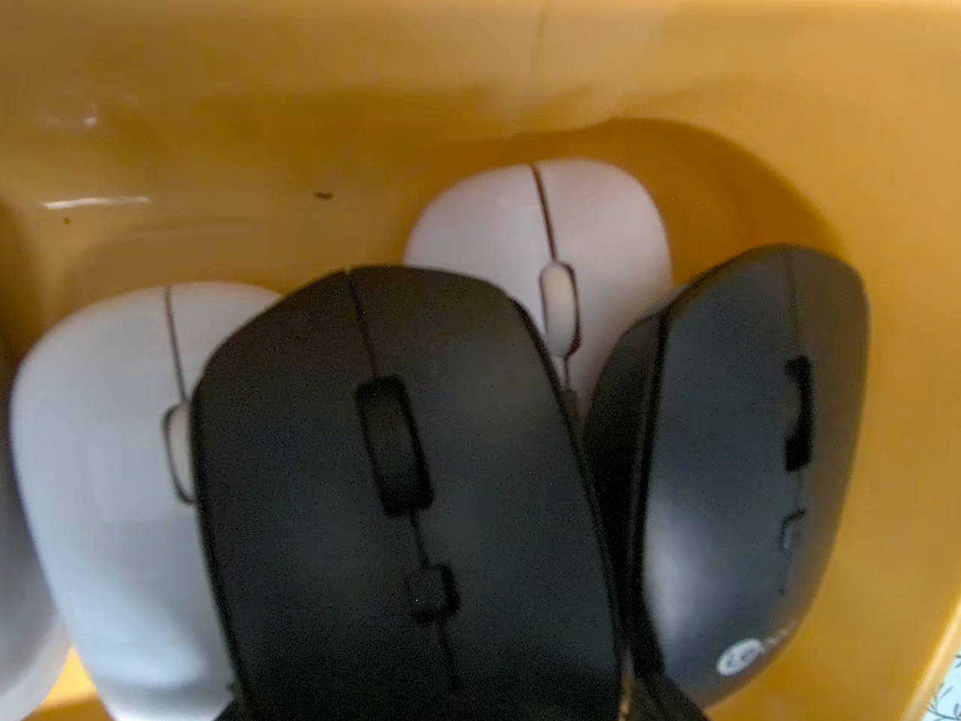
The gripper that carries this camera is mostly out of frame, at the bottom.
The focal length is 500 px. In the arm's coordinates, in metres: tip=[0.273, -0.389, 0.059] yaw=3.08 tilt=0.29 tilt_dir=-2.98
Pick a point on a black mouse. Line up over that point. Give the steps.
Black mouse: pixel (726, 406)
Going straight down, the gripper lands at: (449, 702)
Gap right in the image ≈ 0.043 m
Gap up in the image ≈ 0.055 m
Image right, in the arm's axes = (cos(yaw), sin(yaw)) = (cos(3.08), sin(3.08)) = (-0.998, 0.062)
Image up, in the arm's axes = (-sin(yaw), cos(yaw)) = (-0.062, -0.998)
Move = gap right · image right + gap up · image up = 0.043 · (-0.998, 0.062) + 0.055 · (-0.062, -0.998) = (-0.046, -0.052) m
New position = tip + move = (0.273, -0.389) + (-0.046, -0.052) = (0.227, -0.441) m
Distance to move = √((-0.046)² + (-0.052)²) = 0.069 m
Lined up before the move (within 0.02 m)? 0.069 ≥ 0.02, so no
